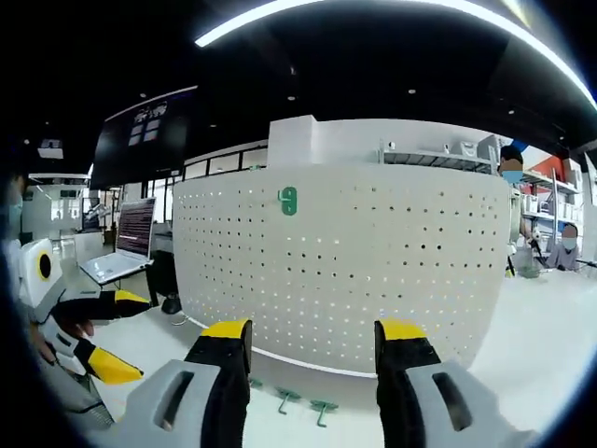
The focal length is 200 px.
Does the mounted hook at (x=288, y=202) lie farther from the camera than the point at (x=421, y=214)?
Yes
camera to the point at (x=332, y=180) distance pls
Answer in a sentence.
The depth of the point at (x=332, y=180) is 11.2 inches.
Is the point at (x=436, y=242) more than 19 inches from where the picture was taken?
No
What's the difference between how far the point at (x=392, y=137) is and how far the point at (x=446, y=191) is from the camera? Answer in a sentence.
Relative to the point at (x=446, y=191), the point at (x=392, y=137) is further back by 85.7 inches.
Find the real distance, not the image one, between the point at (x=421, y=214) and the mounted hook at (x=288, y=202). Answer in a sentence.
The point at (x=421, y=214) and the mounted hook at (x=288, y=202) are 7.9 inches apart.
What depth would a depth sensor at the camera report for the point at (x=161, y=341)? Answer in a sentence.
In this image, the depth of the point at (x=161, y=341) is roughly 12.2 inches.
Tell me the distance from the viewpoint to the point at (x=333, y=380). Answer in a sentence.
The distance from the camera to the point at (x=333, y=380) is 11.1 inches.
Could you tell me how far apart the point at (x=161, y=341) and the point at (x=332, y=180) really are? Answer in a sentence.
The 3D distance between the point at (x=161, y=341) and the point at (x=332, y=180) comes to 19.8 inches.
